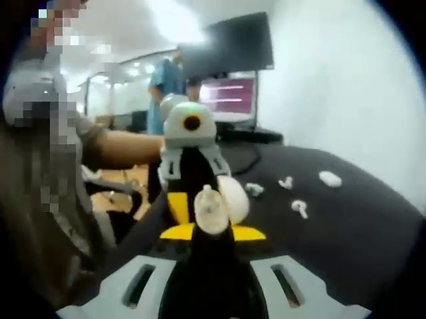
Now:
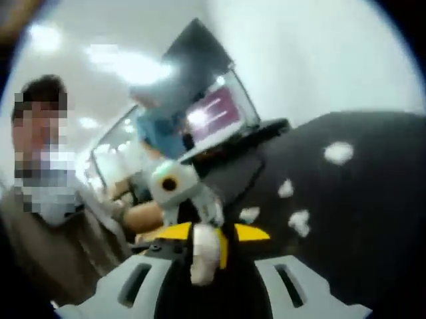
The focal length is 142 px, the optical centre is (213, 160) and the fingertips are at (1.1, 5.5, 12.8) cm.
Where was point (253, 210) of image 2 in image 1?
[258, 186]
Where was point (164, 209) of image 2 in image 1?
[166, 145]
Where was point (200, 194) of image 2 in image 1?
[211, 147]
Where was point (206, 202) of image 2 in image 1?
[218, 156]
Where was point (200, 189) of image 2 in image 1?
[213, 143]
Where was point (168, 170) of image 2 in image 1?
[196, 108]
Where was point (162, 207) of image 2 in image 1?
[167, 142]
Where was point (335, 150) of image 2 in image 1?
[328, 175]
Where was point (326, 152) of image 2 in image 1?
[321, 173]
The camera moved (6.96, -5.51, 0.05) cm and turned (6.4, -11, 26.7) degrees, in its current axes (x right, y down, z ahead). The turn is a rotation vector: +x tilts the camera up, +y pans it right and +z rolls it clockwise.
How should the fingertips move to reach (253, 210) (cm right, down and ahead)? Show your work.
Match in image 1: (258, 186)
Lens distortion: small
With the camera's turn undone = (258, 186) rotated by (-6.4, 11, -26.7) degrees = (303, 173)
Shift in x = 303 - 253 = 50 px
Pixels from centre = 303 - 213 = 90 px
Depth = (focal length * move right - pixels from centre * move ahead) / shift = (142 * 6.96 - 90 * 0.05) / 50 = (988.32 - 4.5) / 50 = 983.82 / 50 = 19.7 cm
Right of the camera ~ 5.9 cm
Down from the camera ~ 7.6 cm
Offset = (right, down, depth) - fingertips = (5.9, 7.6, 19.7) - (1.1, 5.5, 12.8) = (4.8, 2.1, 6.9) cm
Between the fingers? no
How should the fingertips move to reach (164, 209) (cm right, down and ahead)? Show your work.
Match in image 1: (166, 145)
Lens distortion: too large to triangulate
Depth ~ 22.1 cm
Right of the camera ~ -8.4 cm
Down from the camera ~ 8.4 cm
Offset = (right, down, depth) - fingertips = (-8.4, 8.4, 22.1) - (1.1, 5.5, 12.8) = (-9.5, 2.9, 9.3) cm
Between the fingers? no
